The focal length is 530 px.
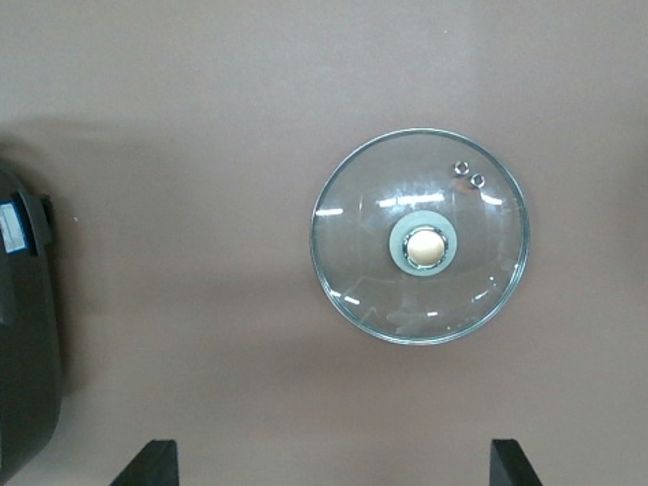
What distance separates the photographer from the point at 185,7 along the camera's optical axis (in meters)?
0.56

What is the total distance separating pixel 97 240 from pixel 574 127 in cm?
53.5

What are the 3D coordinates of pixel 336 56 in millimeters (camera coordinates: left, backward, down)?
(-14, -553, -194)

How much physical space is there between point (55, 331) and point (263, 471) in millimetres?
286

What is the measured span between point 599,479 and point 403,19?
0.58 m

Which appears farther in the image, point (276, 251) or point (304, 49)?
point (276, 251)

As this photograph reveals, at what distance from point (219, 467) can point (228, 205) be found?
1.046 ft

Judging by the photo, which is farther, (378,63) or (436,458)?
(436,458)

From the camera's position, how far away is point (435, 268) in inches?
21.11

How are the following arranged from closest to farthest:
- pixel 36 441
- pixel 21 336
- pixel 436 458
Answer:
1. pixel 21 336
2. pixel 36 441
3. pixel 436 458

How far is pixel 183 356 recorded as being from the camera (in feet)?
2.05

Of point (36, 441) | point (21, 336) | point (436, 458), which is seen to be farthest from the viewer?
point (436, 458)

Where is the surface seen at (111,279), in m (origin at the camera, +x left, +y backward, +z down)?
(0.237, -0.615, 0.041)

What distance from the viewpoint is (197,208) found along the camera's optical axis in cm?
59.3

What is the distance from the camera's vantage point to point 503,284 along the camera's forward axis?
0.58 metres

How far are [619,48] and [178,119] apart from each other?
47.0 cm

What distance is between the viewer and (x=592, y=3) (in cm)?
52.3

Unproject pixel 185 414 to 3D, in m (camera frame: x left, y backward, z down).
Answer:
(0.163, -0.637, 0.203)

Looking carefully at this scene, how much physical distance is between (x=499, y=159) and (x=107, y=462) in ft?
1.91

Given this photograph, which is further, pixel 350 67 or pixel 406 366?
pixel 406 366

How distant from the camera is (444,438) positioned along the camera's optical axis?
619 mm

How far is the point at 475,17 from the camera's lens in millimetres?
535

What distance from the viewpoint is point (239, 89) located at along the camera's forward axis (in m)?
0.57
